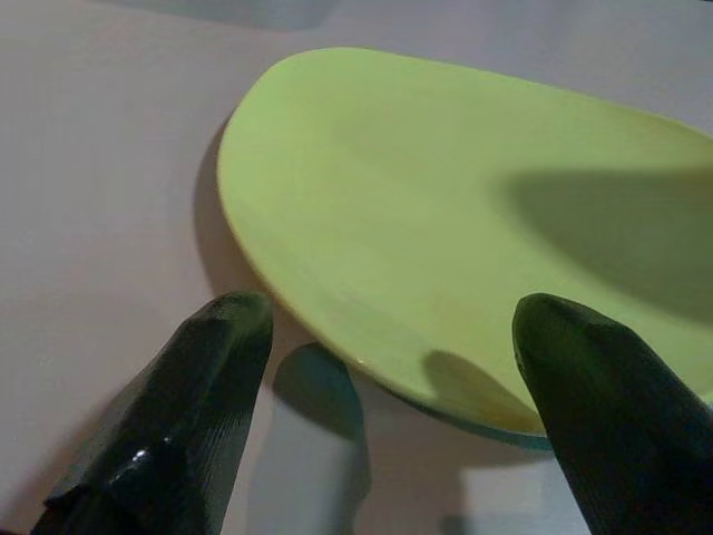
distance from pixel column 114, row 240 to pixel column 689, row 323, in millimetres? 188
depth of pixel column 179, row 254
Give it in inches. 5.9
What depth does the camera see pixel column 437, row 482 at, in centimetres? 10.7
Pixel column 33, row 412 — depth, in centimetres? 10.8
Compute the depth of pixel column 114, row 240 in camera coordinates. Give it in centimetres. 15.2
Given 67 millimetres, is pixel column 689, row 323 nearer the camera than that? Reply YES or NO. NO
